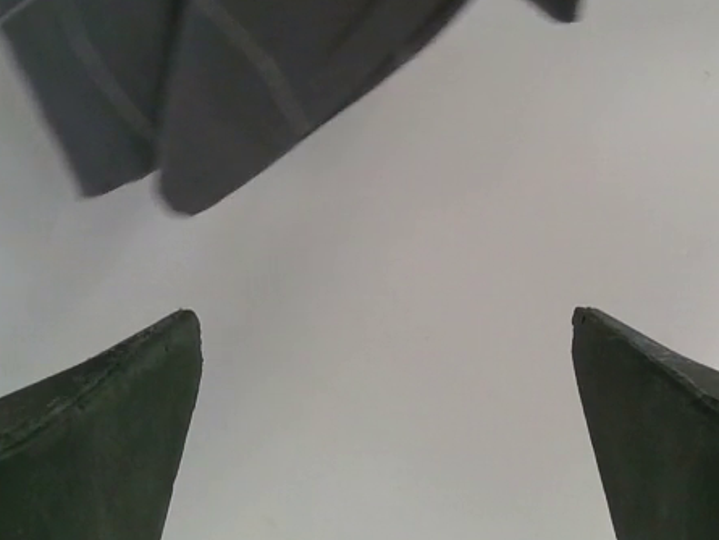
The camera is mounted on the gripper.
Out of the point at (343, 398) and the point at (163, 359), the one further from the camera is the point at (343, 398).
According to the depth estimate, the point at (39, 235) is 434 millimetres from the camera.
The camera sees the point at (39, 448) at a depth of 85 millimetres.
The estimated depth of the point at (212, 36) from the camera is 181 millimetres.
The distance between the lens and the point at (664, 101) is 377 millimetres.
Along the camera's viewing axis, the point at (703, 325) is 342 millimetres out.
